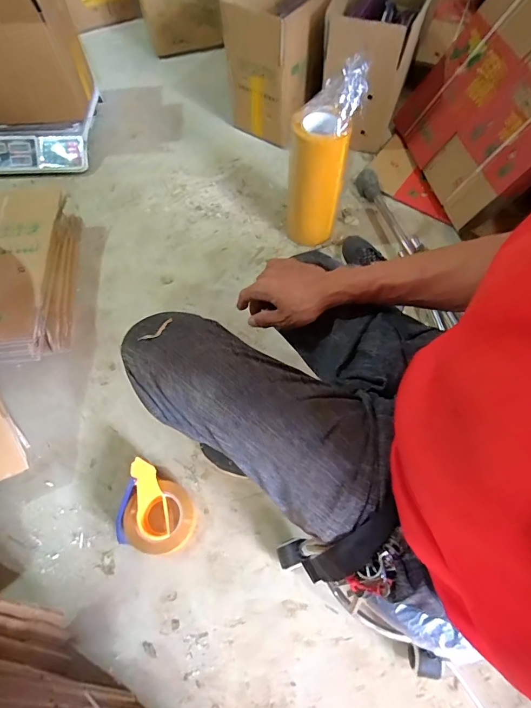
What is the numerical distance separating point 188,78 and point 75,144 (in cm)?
53.6

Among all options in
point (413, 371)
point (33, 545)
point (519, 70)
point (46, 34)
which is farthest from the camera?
point (46, 34)

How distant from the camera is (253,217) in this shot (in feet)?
3.823

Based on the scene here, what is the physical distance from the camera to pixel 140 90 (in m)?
1.507

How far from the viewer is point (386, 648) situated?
686 millimetres

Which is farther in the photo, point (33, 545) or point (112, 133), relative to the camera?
point (112, 133)

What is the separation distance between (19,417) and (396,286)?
0.807 meters

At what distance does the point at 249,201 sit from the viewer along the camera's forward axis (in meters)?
1.198

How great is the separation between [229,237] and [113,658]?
3.201ft

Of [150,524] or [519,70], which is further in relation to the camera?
[519,70]

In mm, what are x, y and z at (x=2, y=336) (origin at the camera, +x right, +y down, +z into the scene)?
(-552, -37, 847)

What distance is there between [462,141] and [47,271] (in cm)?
108.8

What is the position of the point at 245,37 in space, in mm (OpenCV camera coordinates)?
(-55, -876, 1116)

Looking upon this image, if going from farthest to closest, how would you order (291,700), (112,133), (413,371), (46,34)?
(112,133), (46,34), (291,700), (413,371)

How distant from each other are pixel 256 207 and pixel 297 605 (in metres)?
0.994

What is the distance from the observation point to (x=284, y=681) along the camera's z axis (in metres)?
0.672

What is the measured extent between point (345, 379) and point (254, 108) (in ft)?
3.617

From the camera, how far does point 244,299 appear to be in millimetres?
590

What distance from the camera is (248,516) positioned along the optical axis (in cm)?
79.2

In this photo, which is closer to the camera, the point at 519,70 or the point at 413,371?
the point at 413,371

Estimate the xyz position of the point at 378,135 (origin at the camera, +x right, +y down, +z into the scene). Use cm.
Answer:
(35.0, -67.5, 124.7)

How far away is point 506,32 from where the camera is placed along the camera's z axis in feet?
3.305

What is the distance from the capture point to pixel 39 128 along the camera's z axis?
122.6 centimetres
